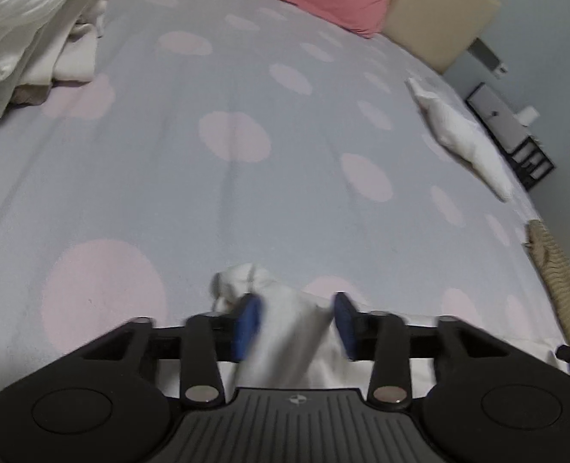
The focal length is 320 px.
How much more distant than the surface at (263, 365) is the bedside shelf @ (510, 131)?
(A) 97 centimetres
(B) 182 centimetres
(A) 97 centimetres
For the log: distance between the white garment @ (287, 324) and the surface at (122, 340)?
(A) 9 centimetres
(B) 14 centimetres
(C) 6 centimetres
(D) 20 centimetres
(A) 9 centimetres
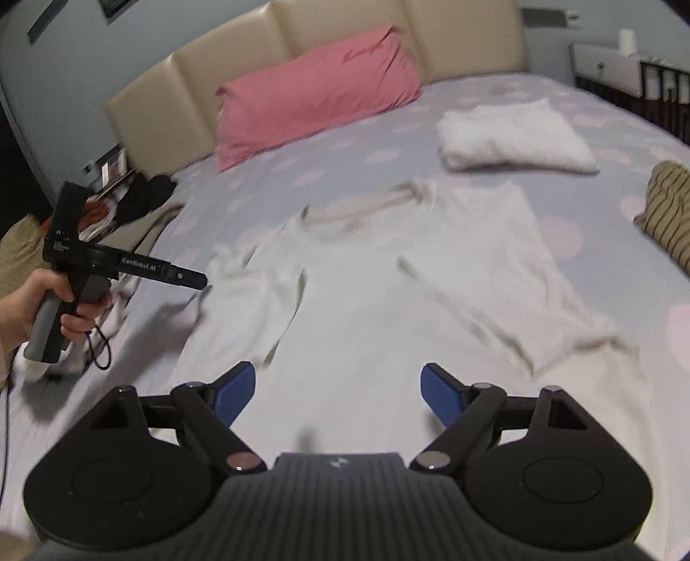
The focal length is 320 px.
How much more distant than the surface at (558, 148) is the pink pillow @ (314, 90)?
(A) 52 centimetres
(B) 75 centimetres
(A) 52 centimetres
For the log: distance between the polka-dot bedsheet @ (345, 143) and the beige headboard @ (345, 21)?
(A) 63 centimetres
(B) 39 centimetres
(A) 63 centimetres
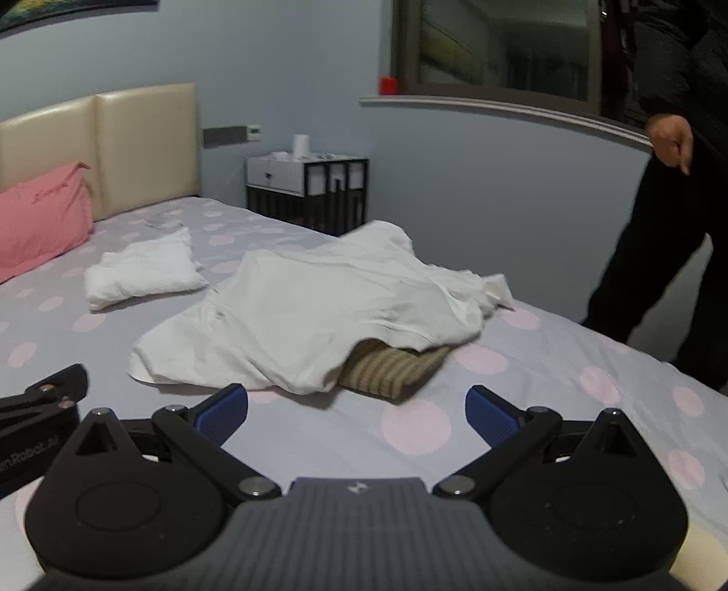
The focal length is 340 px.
How much more distant than the surface at (514, 60) is the surface at (261, 82)?
(A) 20 centimetres
(B) 35 centimetres
(B) 35 centimetres
For the log: distance between the surface at (197, 77) and the striped brown garment @ (391, 371)?
(A) 98 centimetres
(B) 151 centimetres
(B) 151 centimetres
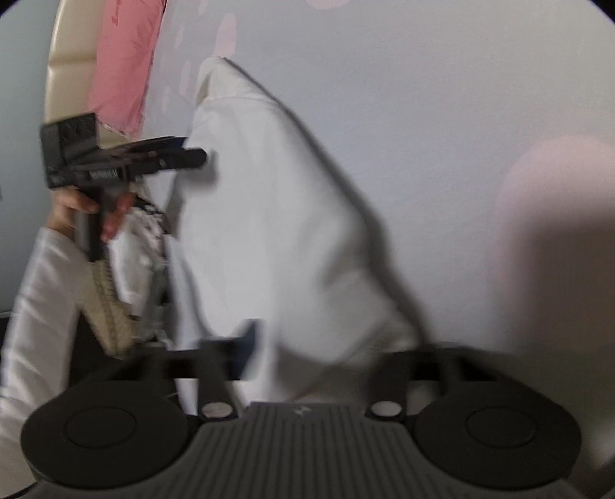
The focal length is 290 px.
How much more distant than the surface at (129, 336) is the pink pillow @ (123, 65)?
(A) 27 centimetres
(B) 15 centimetres
(C) 50 centimetres
(A) 27 centimetres
For the log: distance between the pink pillow @ (123, 65) and the surface at (373, 85)?
(A) 60 centimetres
(B) 119 centimetres
(B) 119 centimetres
